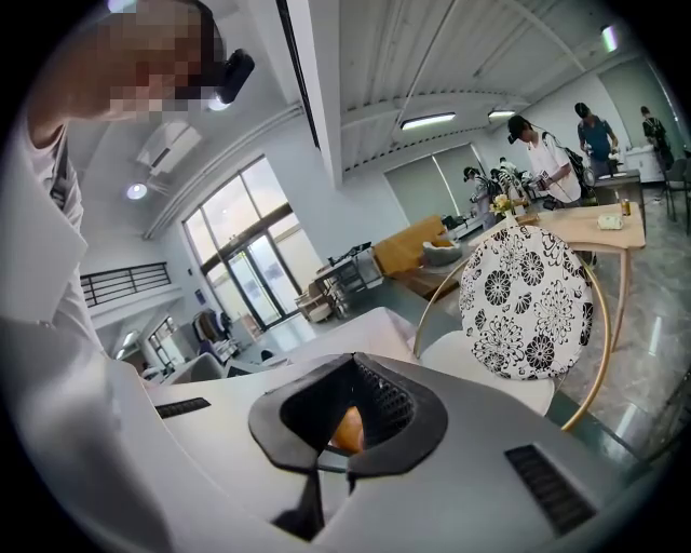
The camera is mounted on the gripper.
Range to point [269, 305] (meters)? 4.235
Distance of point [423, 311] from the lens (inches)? 65.3
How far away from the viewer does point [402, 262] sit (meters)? 3.863
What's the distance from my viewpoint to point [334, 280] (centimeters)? 295.8
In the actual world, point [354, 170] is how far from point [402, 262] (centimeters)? 258.3
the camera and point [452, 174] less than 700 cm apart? Yes
